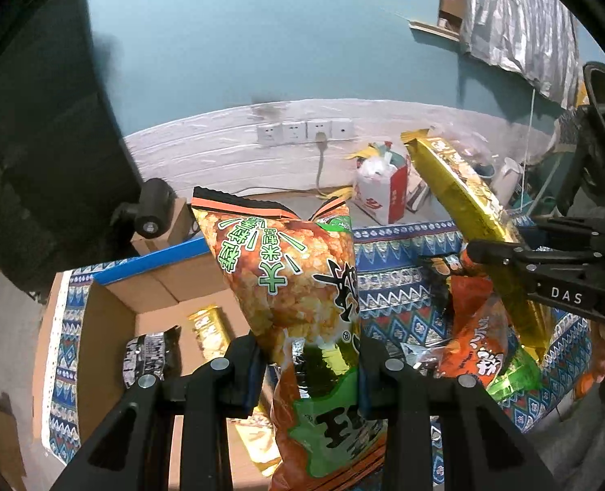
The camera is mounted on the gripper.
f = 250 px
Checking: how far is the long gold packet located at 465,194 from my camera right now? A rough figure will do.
16 centimeters

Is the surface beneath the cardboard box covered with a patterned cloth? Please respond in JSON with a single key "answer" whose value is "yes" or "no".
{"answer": "yes"}

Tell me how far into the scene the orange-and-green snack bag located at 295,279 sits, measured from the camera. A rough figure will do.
8 centimeters

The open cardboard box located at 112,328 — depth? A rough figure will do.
26 centimeters

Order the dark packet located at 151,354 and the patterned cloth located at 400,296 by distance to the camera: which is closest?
the dark packet

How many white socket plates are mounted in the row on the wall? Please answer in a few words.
Four socket plates

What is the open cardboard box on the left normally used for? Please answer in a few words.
Storing or transporting items

